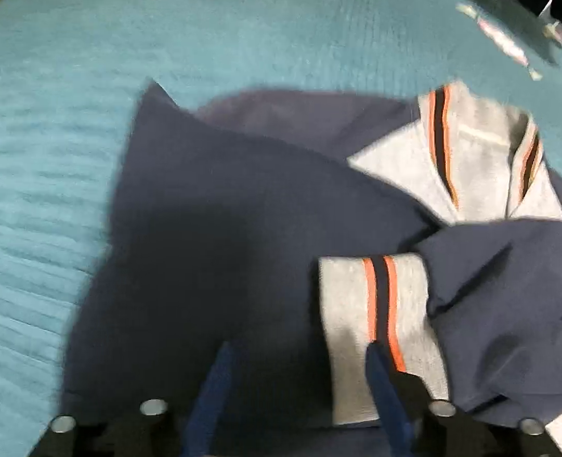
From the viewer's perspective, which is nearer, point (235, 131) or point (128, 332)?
point (128, 332)

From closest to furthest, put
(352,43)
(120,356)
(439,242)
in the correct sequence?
1. (120,356)
2. (439,242)
3. (352,43)

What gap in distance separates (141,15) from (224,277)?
0.262 metres

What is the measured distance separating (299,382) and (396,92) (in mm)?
227

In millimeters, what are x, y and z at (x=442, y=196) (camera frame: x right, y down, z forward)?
(107, -24, 194)

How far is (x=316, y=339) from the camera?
15.5cm

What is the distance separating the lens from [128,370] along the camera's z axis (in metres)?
0.131

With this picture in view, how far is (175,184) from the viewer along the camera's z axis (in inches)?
6.68

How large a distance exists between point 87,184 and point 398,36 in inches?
12.25

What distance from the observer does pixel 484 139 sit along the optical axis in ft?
0.752

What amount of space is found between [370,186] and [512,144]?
0.563 ft

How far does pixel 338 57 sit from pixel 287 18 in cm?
6.8

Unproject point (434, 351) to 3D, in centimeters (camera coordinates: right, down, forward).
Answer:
(8.2, 6.4, 14.7)

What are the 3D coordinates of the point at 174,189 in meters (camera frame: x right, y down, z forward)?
(-0.058, -0.022, 0.169)

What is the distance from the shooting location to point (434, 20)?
31.1cm

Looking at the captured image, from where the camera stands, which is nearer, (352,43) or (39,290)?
(39,290)

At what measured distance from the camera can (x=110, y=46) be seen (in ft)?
0.697

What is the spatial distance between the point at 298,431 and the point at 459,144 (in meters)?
0.231

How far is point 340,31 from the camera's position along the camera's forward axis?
0.840 ft

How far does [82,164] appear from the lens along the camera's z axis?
0.563 ft

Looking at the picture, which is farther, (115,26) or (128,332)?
(115,26)

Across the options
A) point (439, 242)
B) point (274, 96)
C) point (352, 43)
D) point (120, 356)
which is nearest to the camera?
point (120, 356)

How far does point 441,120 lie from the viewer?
0.688 feet
